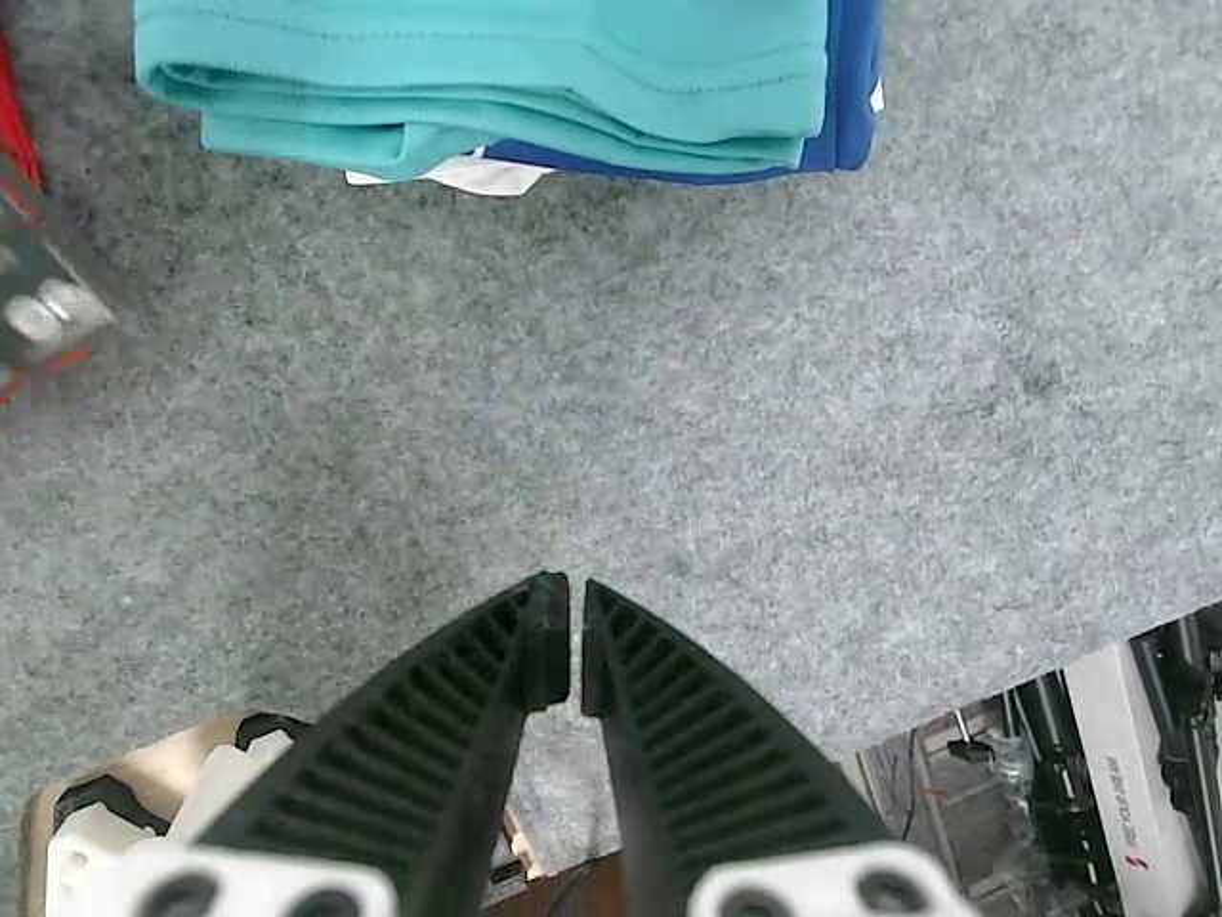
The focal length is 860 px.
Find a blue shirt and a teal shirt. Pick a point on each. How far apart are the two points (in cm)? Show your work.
Blue shirt: pixel (854, 77), depth ≈ 19.4 cm
Teal shirt: pixel (499, 65), depth ≈ 17.6 cm
Offset across the image ≈ 7.7 cm
Depth offset = 19.4 - 17.6 = 1.8 cm
Distance = sqrt(offset across the image^2 + depth offset^2) = sqrt(7.7^2 + 1.8^2) = 7.9 cm
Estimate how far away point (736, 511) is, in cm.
27.1
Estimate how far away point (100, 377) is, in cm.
23.2
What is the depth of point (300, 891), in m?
0.07
